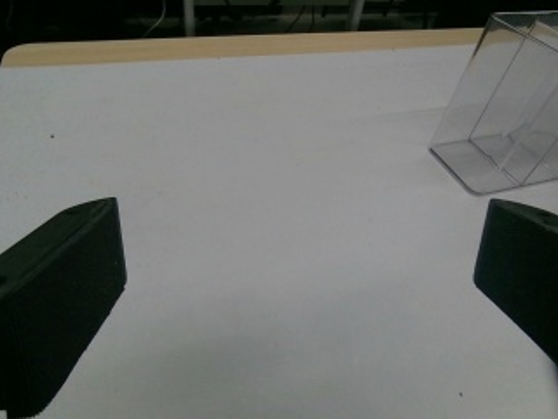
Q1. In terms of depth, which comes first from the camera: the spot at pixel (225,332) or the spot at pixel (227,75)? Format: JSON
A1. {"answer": "spot at pixel (225,332)"}

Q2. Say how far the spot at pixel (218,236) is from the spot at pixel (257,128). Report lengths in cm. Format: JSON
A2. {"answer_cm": 11.3}

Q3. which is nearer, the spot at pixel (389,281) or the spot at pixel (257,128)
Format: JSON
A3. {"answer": "spot at pixel (389,281)"}

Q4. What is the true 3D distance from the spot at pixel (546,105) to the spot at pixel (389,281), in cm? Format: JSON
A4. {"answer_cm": 13.5}

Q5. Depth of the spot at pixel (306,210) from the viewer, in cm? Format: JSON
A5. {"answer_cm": 24.1}

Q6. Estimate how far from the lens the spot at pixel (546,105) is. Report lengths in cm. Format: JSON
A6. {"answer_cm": 21.6}

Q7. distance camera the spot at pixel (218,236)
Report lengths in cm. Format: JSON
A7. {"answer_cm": 21.8}

